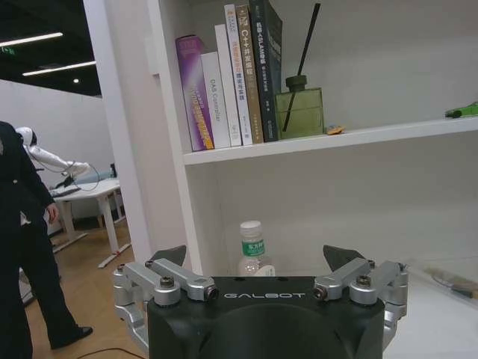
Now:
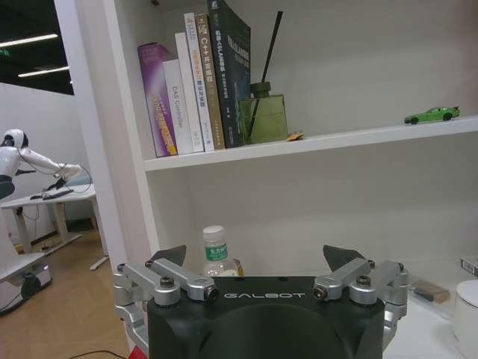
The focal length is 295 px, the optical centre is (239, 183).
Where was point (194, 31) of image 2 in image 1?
[234, 23]
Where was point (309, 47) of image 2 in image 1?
[341, 41]
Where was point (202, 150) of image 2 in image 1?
[240, 144]
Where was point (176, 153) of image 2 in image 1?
[213, 147]
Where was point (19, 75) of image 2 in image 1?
[23, 74]
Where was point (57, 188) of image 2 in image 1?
[65, 186]
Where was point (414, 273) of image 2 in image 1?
[448, 270]
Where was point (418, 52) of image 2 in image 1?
[453, 46]
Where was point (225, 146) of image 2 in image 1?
[264, 140]
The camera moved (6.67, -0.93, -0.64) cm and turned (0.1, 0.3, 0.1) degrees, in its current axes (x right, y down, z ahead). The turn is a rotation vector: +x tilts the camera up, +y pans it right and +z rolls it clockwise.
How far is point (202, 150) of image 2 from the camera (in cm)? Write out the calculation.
Match in image 1: (240, 144)
Lens distortion: small
Corrected for the turn = (240, 144) rotated by (-0.1, -0.3, -0.1) degrees = (238, 145)
Shift in x = 238 - 202 = 36 px
Pixels from centre = 238 - 239 = -1 px
Depth = (focal length * move right - pixels from centre * move ahead) / shift = (295 * 6.67 - (-1) * (-0.64)) / 36 = (1967.65 - 0.64) / 36 = 1967.01 / 36 = 54.6 cm
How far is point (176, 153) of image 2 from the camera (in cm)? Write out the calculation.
Match in image 1: (213, 147)
Lens distortion: small
Corrected for the turn = (213, 147) rotated by (-0.1, -0.3, -0.1) degrees = (211, 148)
Shift in x = 211 - 176 = 35 px
Pixels from centre = 211 - 239 = -28 px
Depth = (focal length * move right - pixels from centre * move ahead) / shift = (295 * 6.67 - (-28) * (-0.64)) / 35 = (1967.65 - 17.92) / 35 = 1949.73 / 35 = 55.7 cm
